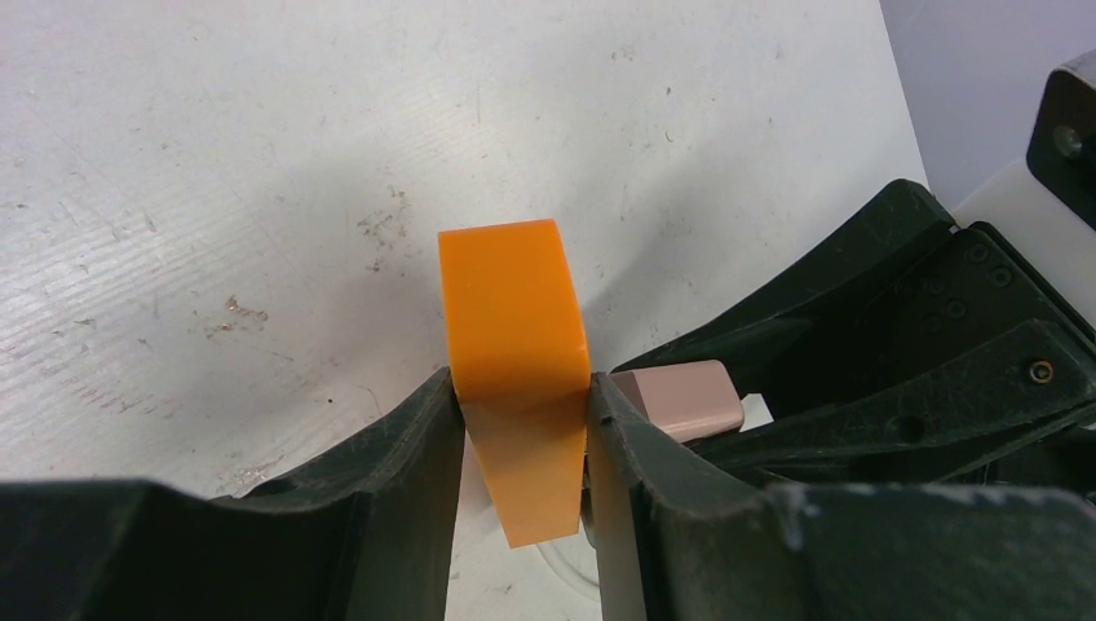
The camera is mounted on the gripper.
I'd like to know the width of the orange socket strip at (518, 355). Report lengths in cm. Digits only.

3.0

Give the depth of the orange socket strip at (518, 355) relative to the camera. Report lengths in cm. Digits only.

12.3

